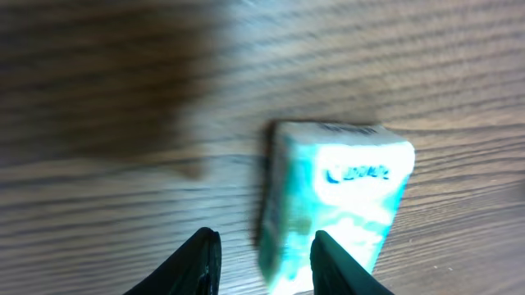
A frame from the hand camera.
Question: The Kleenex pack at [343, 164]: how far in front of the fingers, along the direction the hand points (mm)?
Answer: 11 mm.

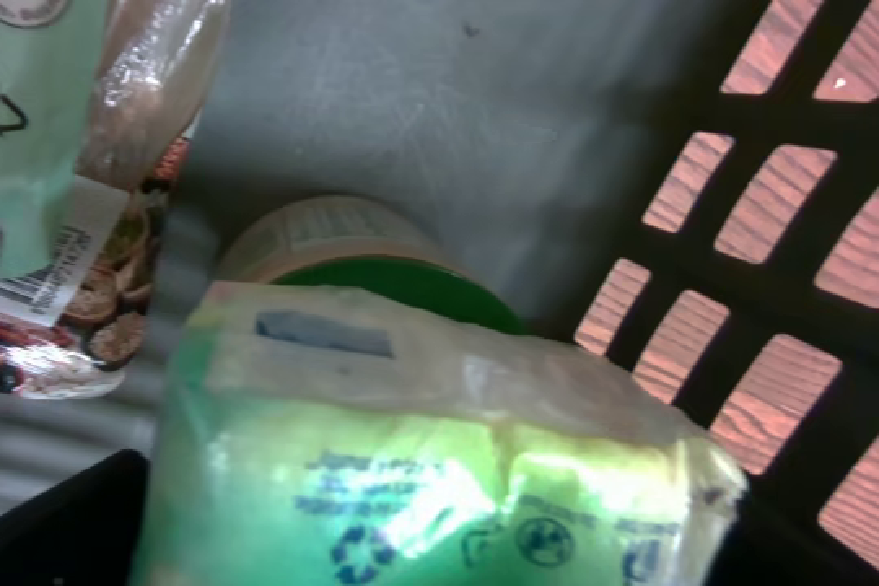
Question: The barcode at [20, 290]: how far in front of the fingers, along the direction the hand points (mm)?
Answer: 25 mm.

